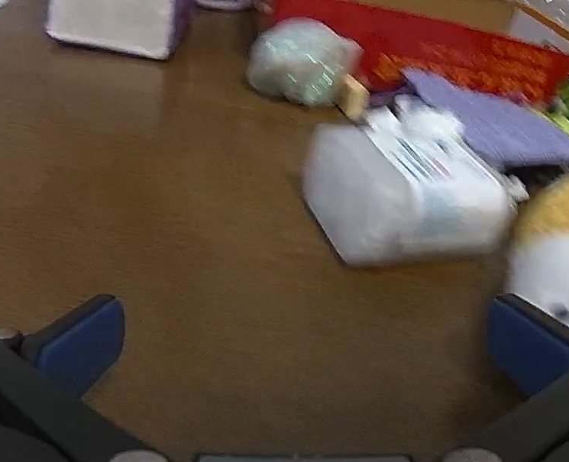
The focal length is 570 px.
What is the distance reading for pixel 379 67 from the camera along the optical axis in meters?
0.426

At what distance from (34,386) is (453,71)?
421 millimetres

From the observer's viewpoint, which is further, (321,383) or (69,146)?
(69,146)

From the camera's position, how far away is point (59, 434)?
0.226ft

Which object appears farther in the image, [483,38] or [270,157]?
[483,38]

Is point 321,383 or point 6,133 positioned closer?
point 321,383

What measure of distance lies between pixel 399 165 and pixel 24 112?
221mm

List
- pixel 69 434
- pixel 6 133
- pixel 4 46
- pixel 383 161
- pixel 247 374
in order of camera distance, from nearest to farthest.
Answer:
pixel 69 434
pixel 247 374
pixel 383 161
pixel 6 133
pixel 4 46

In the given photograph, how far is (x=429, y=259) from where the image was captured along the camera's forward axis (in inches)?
10.55

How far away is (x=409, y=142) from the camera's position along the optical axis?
27.2 centimetres

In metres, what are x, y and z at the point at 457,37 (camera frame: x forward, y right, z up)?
(0.417, 0.136, 0.150)

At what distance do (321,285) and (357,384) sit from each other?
5.3 centimetres

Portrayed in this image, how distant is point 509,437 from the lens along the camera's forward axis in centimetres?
6.7

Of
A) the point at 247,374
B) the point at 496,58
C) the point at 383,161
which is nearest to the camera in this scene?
the point at 247,374

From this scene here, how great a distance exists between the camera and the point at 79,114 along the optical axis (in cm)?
32.4

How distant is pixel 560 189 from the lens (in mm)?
237

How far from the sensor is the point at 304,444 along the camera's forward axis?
177mm

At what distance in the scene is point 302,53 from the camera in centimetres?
36.3

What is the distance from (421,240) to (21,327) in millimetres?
168

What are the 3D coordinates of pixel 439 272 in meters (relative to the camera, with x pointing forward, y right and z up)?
(0.265, 0.073, -0.021)

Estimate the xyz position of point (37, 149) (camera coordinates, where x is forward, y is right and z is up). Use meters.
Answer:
(0.284, -0.133, 0.041)

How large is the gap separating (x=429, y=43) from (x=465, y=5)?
23.3 cm

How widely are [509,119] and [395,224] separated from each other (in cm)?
17.8
